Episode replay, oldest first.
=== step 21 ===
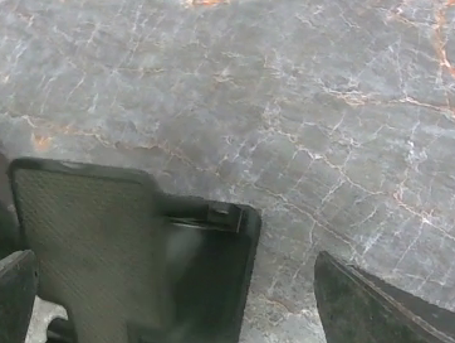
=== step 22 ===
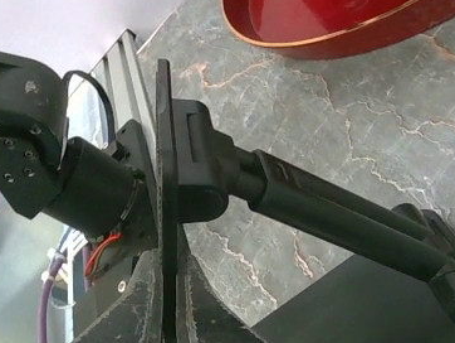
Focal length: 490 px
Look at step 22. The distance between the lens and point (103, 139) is 48.3 cm.
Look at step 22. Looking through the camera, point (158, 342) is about 8.3 cm away.
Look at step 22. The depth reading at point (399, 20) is 26.1 cm.
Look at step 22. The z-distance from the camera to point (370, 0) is 31.0 cm.
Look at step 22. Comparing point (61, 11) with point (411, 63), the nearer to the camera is point (411, 63).
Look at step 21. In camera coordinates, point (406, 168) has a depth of 27.4 cm.
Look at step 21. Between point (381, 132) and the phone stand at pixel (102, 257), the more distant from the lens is point (381, 132).
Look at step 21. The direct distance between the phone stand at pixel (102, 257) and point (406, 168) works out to 17.1 cm.
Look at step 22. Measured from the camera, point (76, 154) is 33.7 cm away.
